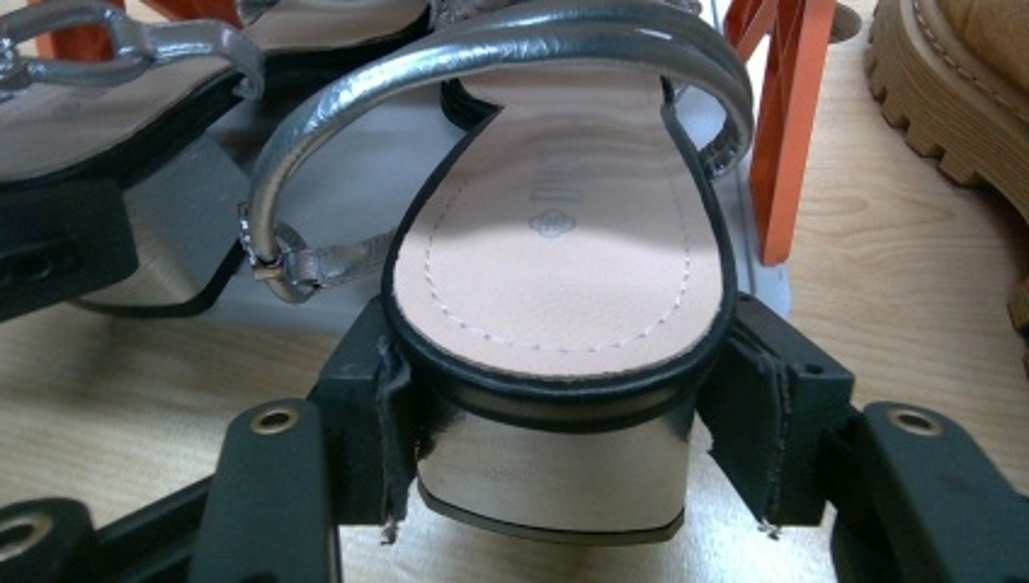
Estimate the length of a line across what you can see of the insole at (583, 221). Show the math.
Real size ≈ 5.1 cm
Endpoints: (405, 236), (705, 211)
Size in the image = √((705 - 405)² + (236 - 211)²) = 301 px
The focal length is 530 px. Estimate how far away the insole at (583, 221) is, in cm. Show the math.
Depth = focal length × real size / size in the image = 530 × 5.1 / 301 = 9.0 cm
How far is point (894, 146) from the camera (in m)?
0.194
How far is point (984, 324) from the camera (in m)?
0.147
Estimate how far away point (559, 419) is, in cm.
6.8
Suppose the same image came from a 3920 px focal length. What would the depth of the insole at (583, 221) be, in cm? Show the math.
Depth = focal length × real size / size in the image = 3920 × 5.1 / 301 = 66.4 cm
